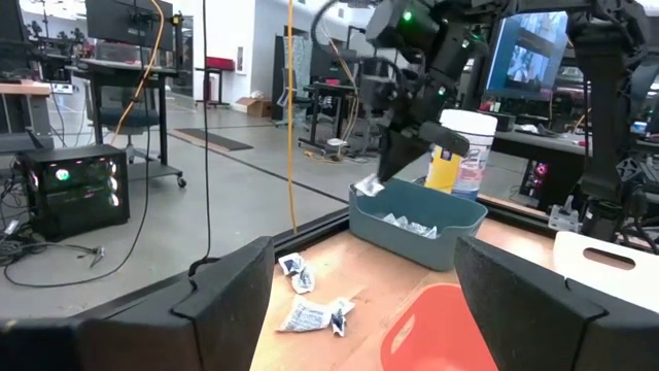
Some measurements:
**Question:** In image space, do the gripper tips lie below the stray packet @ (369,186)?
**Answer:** yes

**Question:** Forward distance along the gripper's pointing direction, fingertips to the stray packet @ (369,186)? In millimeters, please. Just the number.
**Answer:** 358

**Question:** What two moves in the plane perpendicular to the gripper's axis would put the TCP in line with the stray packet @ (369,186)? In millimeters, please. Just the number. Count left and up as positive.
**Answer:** (-41, -105)

